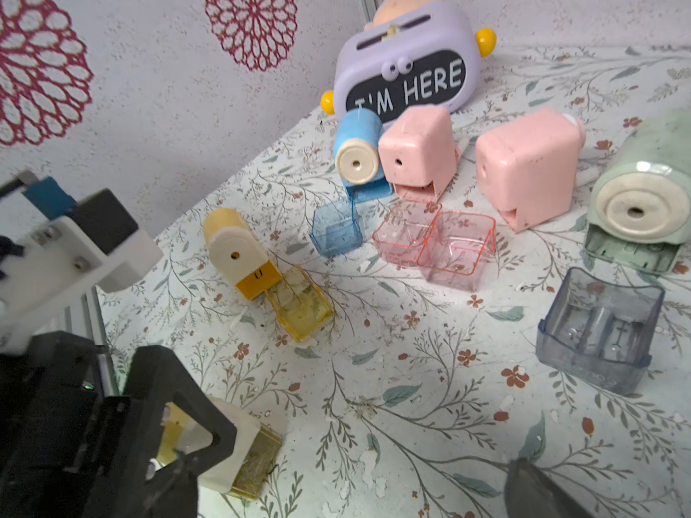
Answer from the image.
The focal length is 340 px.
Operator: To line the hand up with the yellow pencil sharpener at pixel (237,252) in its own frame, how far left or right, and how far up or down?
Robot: 12.2 cm to the left / 2.9 cm down
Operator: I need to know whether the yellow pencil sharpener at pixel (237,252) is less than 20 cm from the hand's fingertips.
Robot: no
